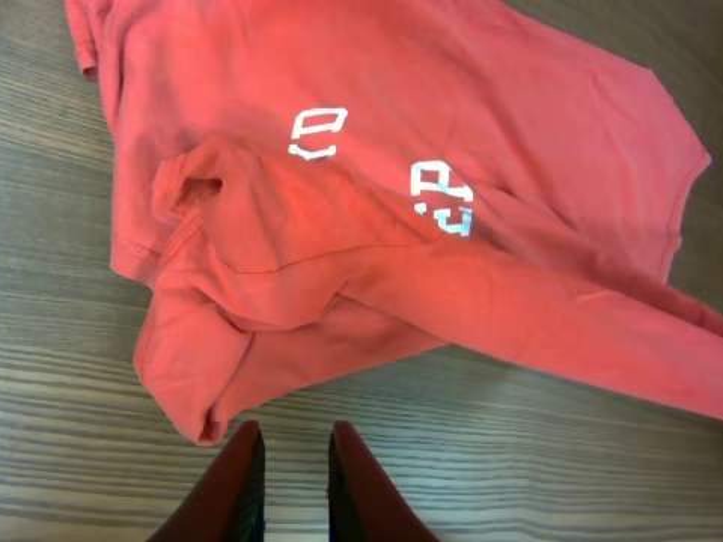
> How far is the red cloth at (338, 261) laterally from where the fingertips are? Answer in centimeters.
right: 2.7 centimeters
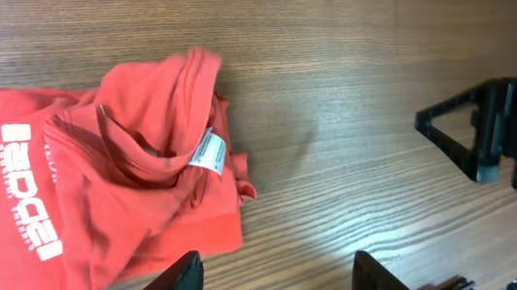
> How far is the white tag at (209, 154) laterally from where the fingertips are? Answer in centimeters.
left: 5.7 centimeters
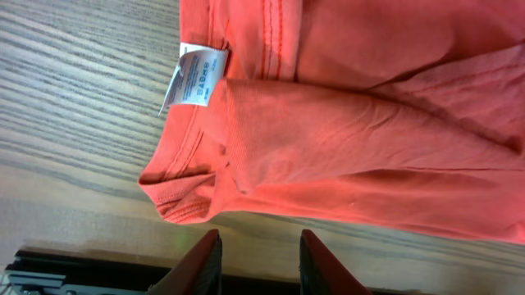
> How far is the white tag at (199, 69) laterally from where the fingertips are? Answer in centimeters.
left: 3.2 centimeters
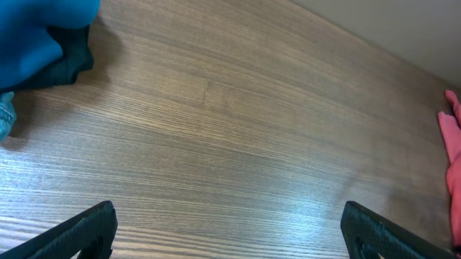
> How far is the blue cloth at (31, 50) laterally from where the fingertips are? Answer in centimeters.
left: 18.4 centimeters
